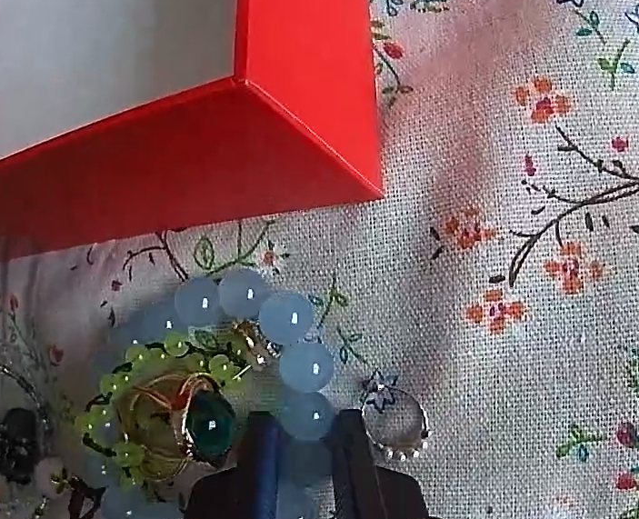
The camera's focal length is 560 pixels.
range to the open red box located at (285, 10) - 8.1 cm
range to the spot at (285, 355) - 11.9 cm
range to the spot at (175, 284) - 13.4 cm
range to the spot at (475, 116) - 11.5 cm
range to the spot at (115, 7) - 11.3 cm
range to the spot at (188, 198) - 11.3 cm
